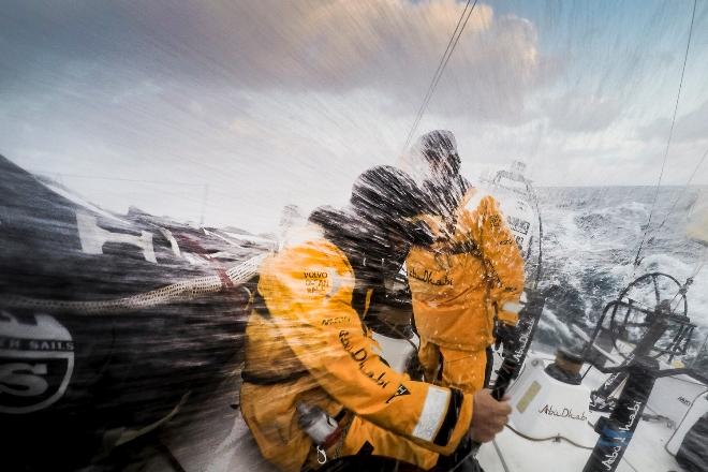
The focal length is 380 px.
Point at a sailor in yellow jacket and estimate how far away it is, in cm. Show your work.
Location: (461, 273)
Endpoints: (448, 131), (466, 391)
Size in the image = √((466 − 448)² + (391 − 131)²) = 261 px
True size ≈ 125.0 cm
Distance from the camera = focal length × true size ÷ size in the image = 380 × 125.0 ÷ 261 = 182.0 cm
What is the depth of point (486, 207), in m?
1.880
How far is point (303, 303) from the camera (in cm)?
97.6
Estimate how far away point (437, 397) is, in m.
0.996
